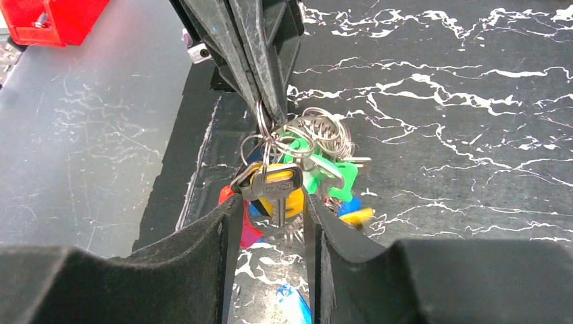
Q1. Whether the blue-tagged key at column 293, row 305 is to the gripper's right. True or false?
A1. True

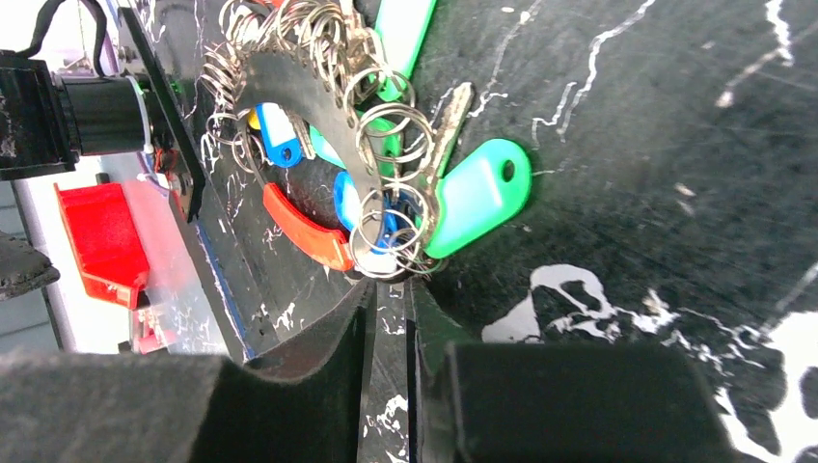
Q2. Whether the red segment at column 322, row 243 is to the gripper's right. True or false?
A2. False

